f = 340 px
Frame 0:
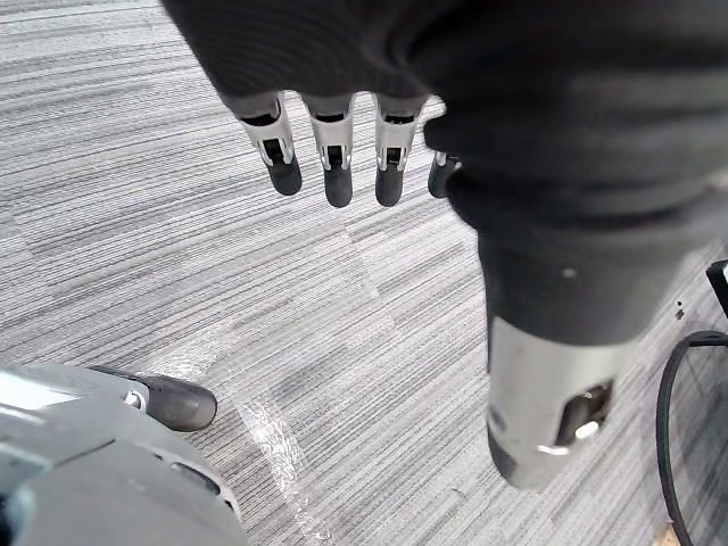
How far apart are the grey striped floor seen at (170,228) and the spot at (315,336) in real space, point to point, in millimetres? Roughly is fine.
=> I'd say 285 millimetres.
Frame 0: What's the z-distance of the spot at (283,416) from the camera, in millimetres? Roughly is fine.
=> Around 554 millimetres.
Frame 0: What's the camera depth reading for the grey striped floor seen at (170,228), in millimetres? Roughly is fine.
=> It's 536 millimetres away.
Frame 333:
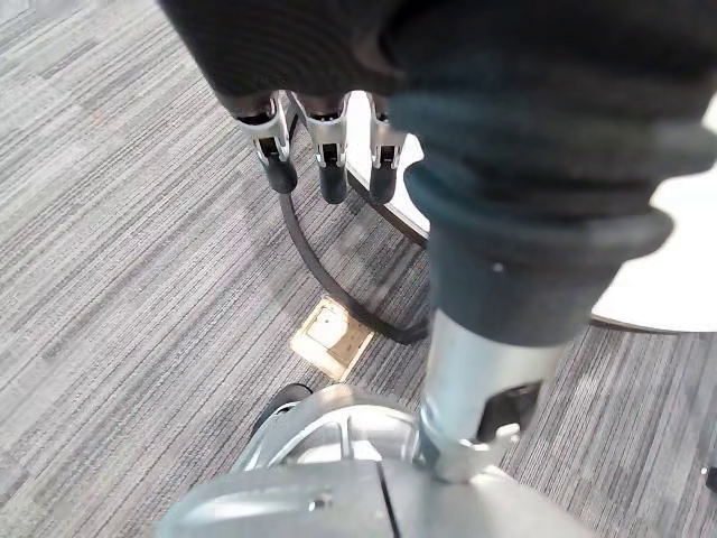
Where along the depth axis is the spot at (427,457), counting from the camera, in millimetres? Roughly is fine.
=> Its depth is about 110 millimetres.
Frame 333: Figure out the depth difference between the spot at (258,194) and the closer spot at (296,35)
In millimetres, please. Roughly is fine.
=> Roughly 583 millimetres farther from the camera.
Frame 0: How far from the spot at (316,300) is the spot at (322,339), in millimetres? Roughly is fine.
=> Around 68 millimetres.
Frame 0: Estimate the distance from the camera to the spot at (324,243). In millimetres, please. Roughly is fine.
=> I'd say 628 millimetres.
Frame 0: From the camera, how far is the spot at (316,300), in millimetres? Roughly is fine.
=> I'd estimate 606 millimetres.
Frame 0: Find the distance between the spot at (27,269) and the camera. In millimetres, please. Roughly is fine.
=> About 460 millimetres.
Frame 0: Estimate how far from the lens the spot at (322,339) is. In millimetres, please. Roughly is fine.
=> It's roughly 599 millimetres from the lens.
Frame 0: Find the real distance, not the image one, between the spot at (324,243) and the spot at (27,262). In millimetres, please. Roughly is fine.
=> About 414 millimetres apart.
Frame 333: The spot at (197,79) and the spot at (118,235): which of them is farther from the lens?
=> The spot at (197,79), I'd say.
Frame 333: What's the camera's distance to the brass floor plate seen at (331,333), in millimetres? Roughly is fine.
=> It's 604 millimetres away.
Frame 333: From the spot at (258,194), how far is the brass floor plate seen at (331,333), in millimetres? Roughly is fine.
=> My estimate is 298 millimetres.
